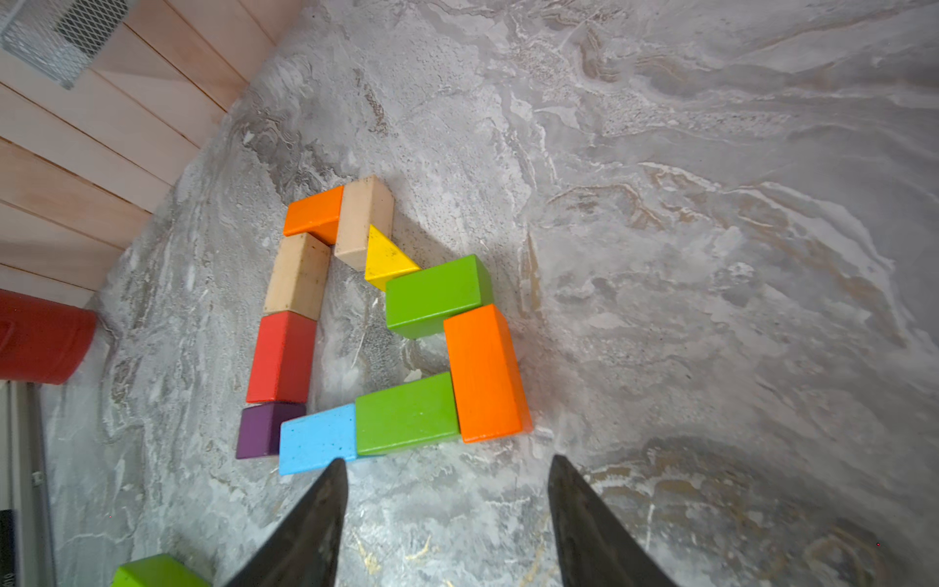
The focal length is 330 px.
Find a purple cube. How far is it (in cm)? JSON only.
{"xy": [262, 418], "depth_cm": 21.2}
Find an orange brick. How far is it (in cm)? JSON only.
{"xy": [493, 414], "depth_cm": 15.3}
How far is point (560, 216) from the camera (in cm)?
20.5
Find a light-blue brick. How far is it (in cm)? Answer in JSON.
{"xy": [318, 437], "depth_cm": 19.1}
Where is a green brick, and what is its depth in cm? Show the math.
Location: (438, 292)
Edge pixels: (428, 268), (444, 319)
Size in the image = √((444 - 428)² + (319 - 268)²) = 53 px
Physical size ≈ 3.1 cm
Distance from the camera = focal length · physical size / size in the image = 330 · 3.1 / 53 = 19.3 cm
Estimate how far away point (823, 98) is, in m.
0.17
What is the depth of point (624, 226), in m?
0.19
